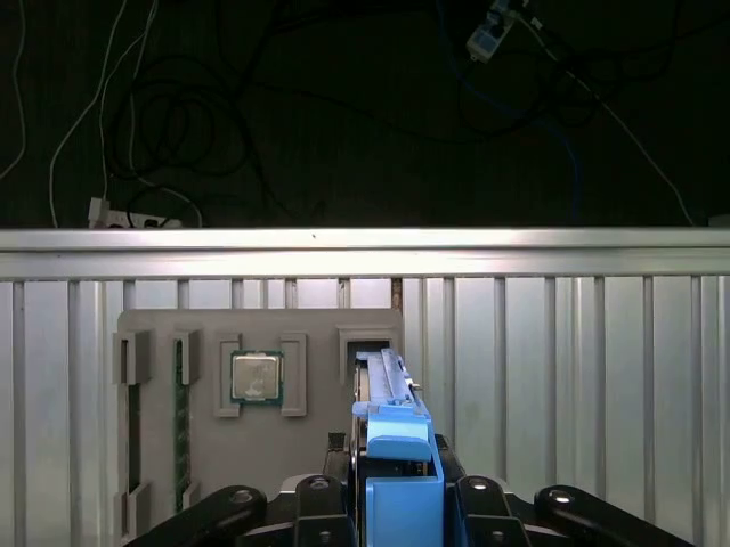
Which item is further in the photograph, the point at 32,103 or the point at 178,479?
the point at 32,103

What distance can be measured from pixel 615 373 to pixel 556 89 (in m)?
1.072

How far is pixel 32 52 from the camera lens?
45.28 inches

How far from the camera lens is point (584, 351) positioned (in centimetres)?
35.2

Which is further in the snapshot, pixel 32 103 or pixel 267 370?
pixel 32 103

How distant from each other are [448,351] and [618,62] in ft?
4.066

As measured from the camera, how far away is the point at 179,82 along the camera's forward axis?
1155 mm

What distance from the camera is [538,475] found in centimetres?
34.9

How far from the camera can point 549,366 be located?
35.0 centimetres

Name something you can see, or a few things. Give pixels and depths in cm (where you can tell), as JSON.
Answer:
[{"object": "grey fixture tray", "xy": [264, 456], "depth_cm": 33.0}, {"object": "disk", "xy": [386, 400]}, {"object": "processor chip", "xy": [254, 378], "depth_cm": 31.8}]

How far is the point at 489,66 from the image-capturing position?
1187mm

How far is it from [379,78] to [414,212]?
1.187 feet

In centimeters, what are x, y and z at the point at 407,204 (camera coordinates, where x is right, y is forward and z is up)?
(11.2, 118.1, 19.6)

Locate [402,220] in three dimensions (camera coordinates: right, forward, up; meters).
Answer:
(0.097, 1.181, 0.154)

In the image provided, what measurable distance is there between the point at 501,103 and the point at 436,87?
0.586ft

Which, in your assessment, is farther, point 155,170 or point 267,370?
point 155,170

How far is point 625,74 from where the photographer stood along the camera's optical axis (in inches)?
47.51

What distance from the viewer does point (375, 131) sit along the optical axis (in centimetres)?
117.3
